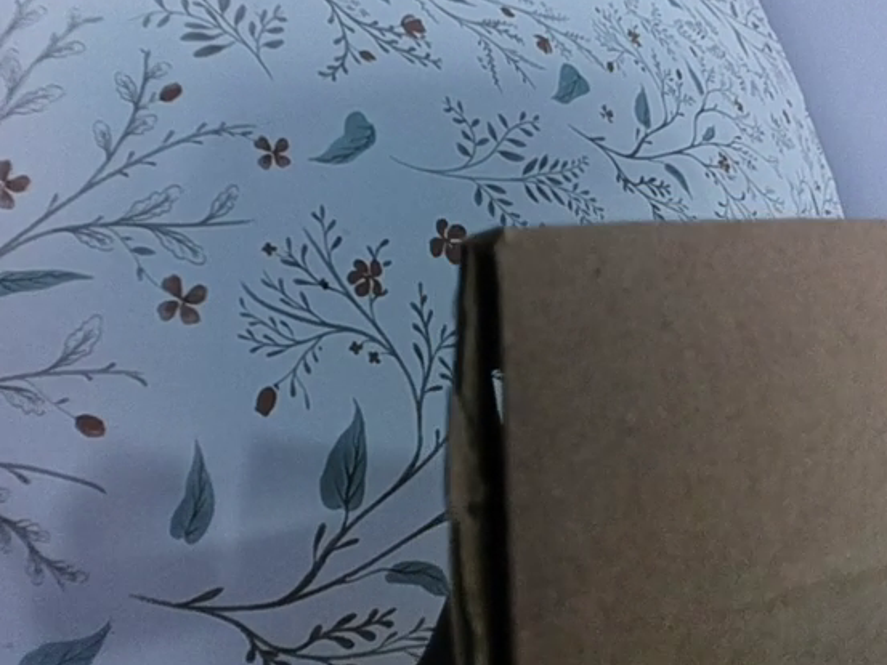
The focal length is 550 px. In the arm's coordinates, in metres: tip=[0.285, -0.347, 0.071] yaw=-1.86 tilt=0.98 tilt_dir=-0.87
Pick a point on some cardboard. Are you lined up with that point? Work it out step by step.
Cardboard: at (754, 462)
Where the gripper would land, going straight down: (510, 564)
Gap right in the picture ≈ -0.010 m (as if seen from straight overhead; perspective puts the point's pixel right of the landing spot)
Gap up in the picture ≈ 0.018 m
Picture right, in the arm's axes = (cos(yaw), sin(yaw)) = (cos(-1.86), sin(-1.86)) = (-0.285, -0.958)
Picture up, in the arm's axes = (-sin(yaw), cos(yaw)) = (0.958, -0.285)
Move = gap right · picture right + gap up · picture up = -0.010 · (-0.285, -0.958) + 0.018 · (0.958, -0.285) = (0.020, 0.004) m
New position = tip + move = (0.285, -0.347) + (0.020, 0.004) = (0.305, -0.343) m
Distance to move = √(0.020² + 0.004²) = 0.02040 m
Lined up (within 0.02 m)? 0.02040 ≥ 0.02, so no
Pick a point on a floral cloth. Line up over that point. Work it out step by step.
Floral cloth: at (268, 109)
Where the gripper would land, going straight down: (510, 564)
Gap right in the picture ≈ -0.044 m
Gap up in the picture ≈ 0.123 m
Picture right, in the arm's axes = (cos(yaw), sin(yaw)) = (cos(-1.86), sin(-1.86)) = (-0.285, -0.958)
Picture up, in the arm's axes = (-sin(yaw), cos(yaw)) = (0.958, -0.285)
Move = gap right · picture right + gap up · picture up = -0.044 · (-0.285, -0.958) + 0.123 · (0.958, -0.285) = (0.130, 0.007) m
New position = tip + move = (0.285, -0.347) + (0.130, 0.007) = (0.415, -0.340) m
Distance to move = √(0.130² + 0.007²) = 0.130 m
Lined up already (within 0.02 m)? 0.130 ≥ 0.02, so no
